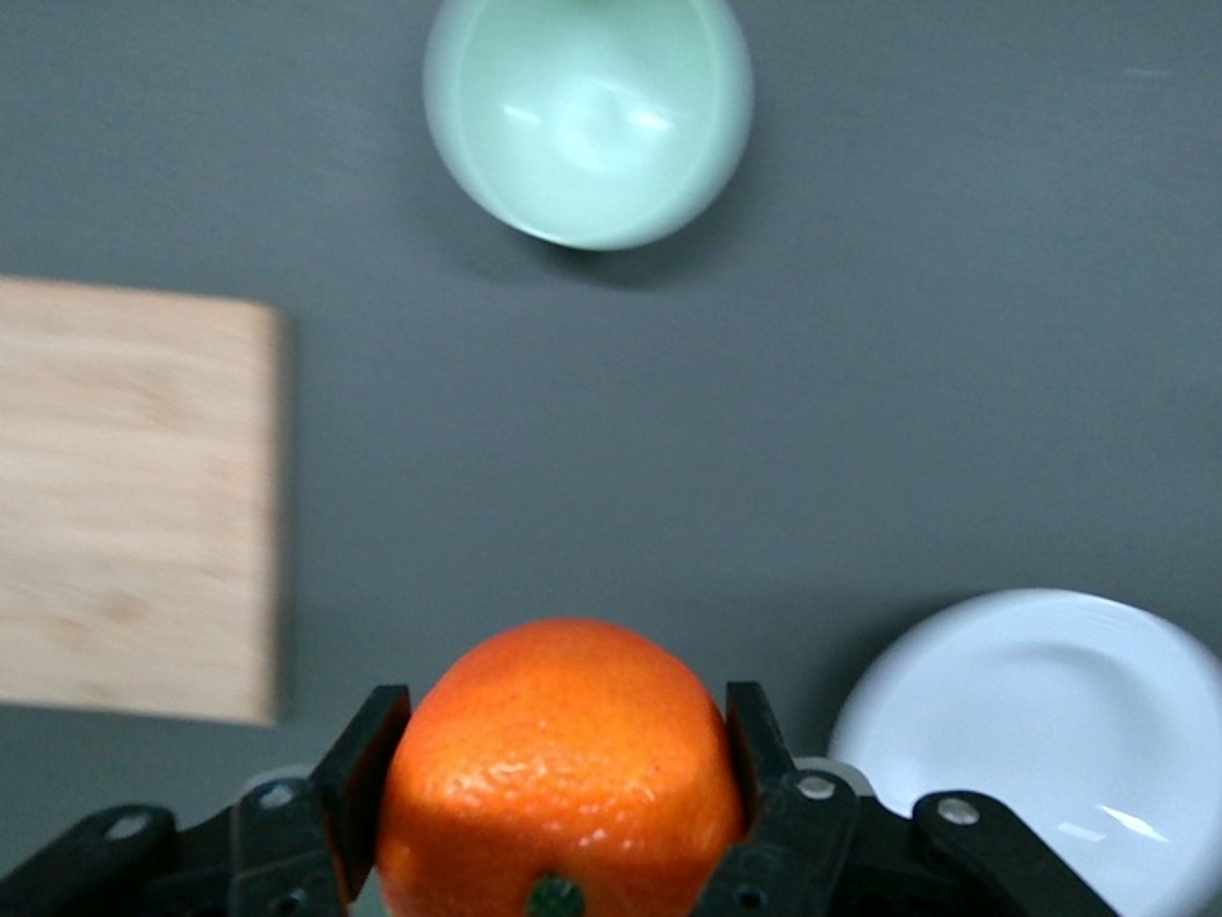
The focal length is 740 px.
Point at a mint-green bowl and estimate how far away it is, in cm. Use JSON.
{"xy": [592, 119], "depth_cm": 37.6}
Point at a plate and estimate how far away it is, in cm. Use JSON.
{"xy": [1066, 705], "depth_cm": 41.6}
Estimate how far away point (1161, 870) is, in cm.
42.1
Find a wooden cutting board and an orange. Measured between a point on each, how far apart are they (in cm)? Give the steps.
Wooden cutting board: pixel (138, 392), depth ≈ 39.2 cm
Orange: pixel (562, 774), depth ≈ 11.6 cm
Gap in the image plane ≈ 26.2 cm
Depth gap = 39.2 − 11.6 = 27.6 cm
Total distance = √(gap in the image plane² + depth gap²) = √(26.2² + 27.6²) = 38.1 cm
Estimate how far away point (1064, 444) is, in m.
0.405
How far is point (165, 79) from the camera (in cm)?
38.3
